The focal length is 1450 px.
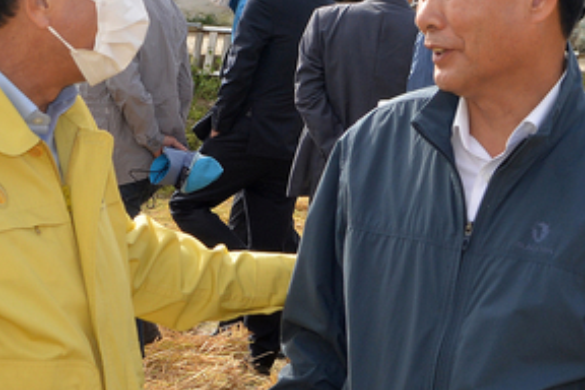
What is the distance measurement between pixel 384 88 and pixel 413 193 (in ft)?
13.9

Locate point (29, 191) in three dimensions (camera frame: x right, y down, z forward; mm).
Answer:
(-414, -5, 2278)

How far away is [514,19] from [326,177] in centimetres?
45

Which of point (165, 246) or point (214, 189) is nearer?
point (165, 246)

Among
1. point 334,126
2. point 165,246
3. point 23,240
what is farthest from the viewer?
point 334,126

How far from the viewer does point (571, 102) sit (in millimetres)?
2315

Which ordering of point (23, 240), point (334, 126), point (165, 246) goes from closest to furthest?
1. point (23, 240)
2. point (165, 246)
3. point (334, 126)

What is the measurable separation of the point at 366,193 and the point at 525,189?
0.29m

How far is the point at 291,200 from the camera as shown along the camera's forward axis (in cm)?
747

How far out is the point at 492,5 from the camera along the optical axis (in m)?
2.34

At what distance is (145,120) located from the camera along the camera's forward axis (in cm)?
634

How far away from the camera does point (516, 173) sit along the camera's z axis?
2264 mm

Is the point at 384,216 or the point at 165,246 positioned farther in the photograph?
the point at 165,246

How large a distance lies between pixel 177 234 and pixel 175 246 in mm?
82

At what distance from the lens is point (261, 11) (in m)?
7.15

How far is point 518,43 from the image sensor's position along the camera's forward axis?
7.72 feet

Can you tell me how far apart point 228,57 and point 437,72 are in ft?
16.2

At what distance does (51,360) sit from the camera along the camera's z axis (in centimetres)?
222

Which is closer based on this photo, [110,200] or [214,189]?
[110,200]

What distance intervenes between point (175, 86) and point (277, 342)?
4.71 ft

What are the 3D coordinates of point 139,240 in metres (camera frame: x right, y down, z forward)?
(-0.30, 0.09, 2.78)

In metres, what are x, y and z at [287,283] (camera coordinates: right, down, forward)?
(-0.01, 0.18, 2.91)

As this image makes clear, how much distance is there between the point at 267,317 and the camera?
281 inches
